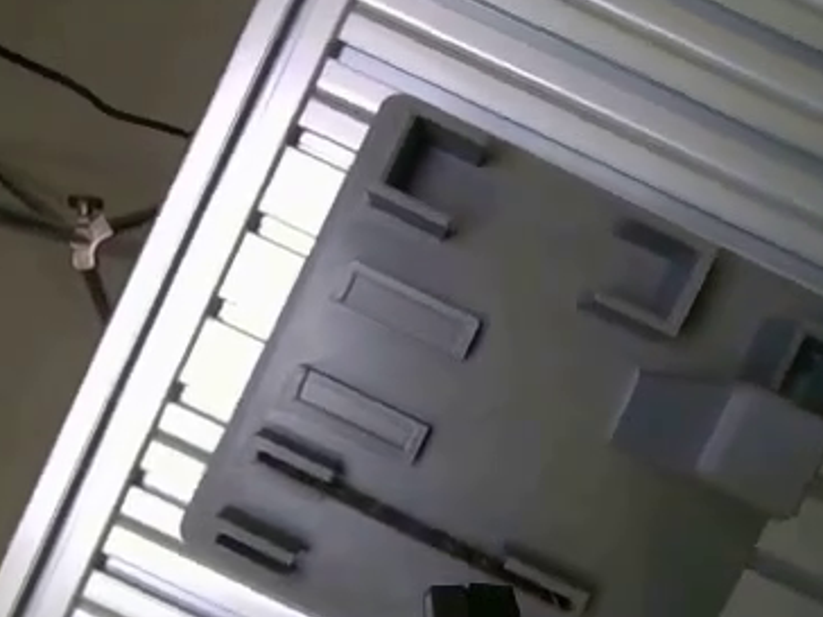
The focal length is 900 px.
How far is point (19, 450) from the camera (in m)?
1.161
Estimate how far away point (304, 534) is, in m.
0.368
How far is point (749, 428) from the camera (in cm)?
22.8
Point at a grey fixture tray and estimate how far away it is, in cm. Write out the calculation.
Location: (518, 383)
Opposite edges: (280, 316), (754, 542)
Size in the image = √((754 − 280)² + (542 − 316)²) = 525 px
Real size ≈ 21.6 cm
Depth = focal length × real size ÷ size in the image = 900 × 21.6 ÷ 525 = 37.0 cm
